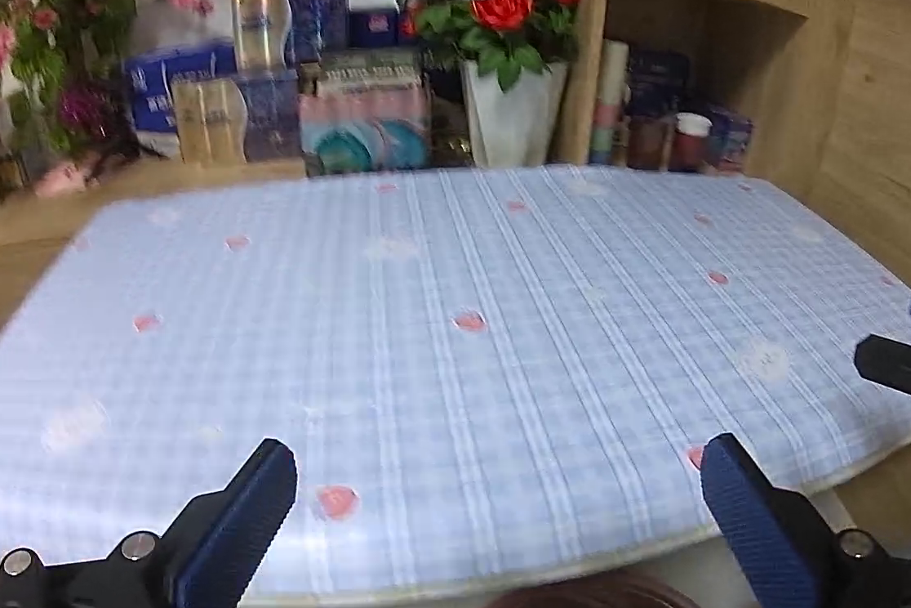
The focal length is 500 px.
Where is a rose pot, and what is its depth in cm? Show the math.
Location: (513, 122)
Edges: (468, 114), (557, 116)
Size in the image = sqrt((557 - 468)^2 + (116 - 114)^2) = 89 px
Physical size: about 14.3 cm
Distance = focal length * physical size / size in the image = 500 * 14.3 / 89 = 80.3 cm
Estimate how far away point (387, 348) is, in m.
0.411
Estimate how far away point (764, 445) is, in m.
0.339
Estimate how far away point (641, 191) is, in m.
0.734
